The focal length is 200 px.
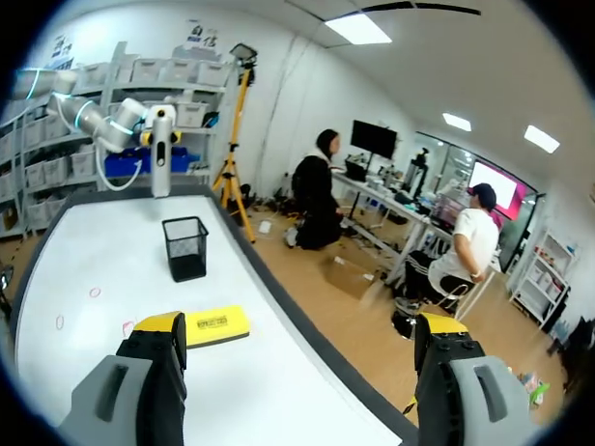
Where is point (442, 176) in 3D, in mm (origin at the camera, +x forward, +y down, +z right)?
(4332, -1283, 3869)

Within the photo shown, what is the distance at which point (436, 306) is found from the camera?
1.62 m

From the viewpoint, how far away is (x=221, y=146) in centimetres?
223.0

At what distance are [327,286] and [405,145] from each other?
4.79 meters

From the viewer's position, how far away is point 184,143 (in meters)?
1.93

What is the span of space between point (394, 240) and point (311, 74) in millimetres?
2861

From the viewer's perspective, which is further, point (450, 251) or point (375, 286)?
point (375, 286)

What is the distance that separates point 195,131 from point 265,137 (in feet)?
3.88

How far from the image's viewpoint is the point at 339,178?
2118mm

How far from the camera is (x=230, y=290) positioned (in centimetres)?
34.9

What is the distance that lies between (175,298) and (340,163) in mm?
3682

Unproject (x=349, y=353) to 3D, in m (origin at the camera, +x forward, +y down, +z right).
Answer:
(1.051, 0.814, 0.320)

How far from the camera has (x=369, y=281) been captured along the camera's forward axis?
1424 mm

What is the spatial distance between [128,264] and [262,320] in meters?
0.30

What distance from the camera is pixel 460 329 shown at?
0.06 m

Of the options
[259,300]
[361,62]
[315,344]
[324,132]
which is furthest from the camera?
[361,62]

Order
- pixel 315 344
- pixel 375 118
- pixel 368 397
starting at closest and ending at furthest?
1. pixel 368 397
2. pixel 315 344
3. pixel 375 118

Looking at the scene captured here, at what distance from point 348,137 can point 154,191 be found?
142.80 inches

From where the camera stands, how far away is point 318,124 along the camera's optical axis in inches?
116.47

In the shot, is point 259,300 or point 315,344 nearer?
point 315,344

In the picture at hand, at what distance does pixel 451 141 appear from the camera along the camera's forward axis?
3943 millimetres

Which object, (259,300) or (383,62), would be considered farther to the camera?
(383,62)

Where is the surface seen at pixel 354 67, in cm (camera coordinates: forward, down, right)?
(277.5, -282.6, 101.8)
